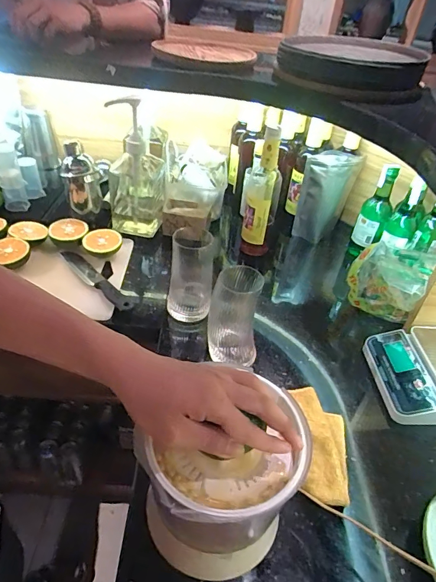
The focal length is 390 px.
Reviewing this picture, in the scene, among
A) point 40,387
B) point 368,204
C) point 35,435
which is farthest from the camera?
point 35,435

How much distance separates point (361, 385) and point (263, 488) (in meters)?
0.602

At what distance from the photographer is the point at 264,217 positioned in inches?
31.03

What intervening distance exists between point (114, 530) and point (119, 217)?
862mm

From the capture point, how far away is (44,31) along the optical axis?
2.470 feet

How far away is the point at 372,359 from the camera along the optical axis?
25.36 inches

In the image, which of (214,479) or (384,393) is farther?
(384,393)

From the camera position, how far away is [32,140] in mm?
958

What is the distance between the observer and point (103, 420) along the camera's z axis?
44.41 inches

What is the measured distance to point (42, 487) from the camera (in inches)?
43.76

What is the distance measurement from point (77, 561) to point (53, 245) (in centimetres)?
83.1

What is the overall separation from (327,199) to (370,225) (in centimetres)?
11.1

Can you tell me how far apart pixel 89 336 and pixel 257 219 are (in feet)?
1.783

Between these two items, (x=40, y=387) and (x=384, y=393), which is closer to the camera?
(x=384, y=393)

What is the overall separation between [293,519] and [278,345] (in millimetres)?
629

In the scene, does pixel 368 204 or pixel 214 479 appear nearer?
pixel 214 479

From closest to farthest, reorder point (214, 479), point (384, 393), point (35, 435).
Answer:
point (214, 479) < point (384, 393) < point (35, 435)

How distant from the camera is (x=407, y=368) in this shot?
603 millimetres

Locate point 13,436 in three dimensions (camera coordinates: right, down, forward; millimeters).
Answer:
(-552, 394, 1059)

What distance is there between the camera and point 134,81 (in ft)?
2.355

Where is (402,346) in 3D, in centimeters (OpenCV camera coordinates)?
(29.8, 8.9, 63.1)

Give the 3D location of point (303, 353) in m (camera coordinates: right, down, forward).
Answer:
(0.227, 0.168, 1.042)

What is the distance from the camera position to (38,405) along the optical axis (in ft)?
3.617
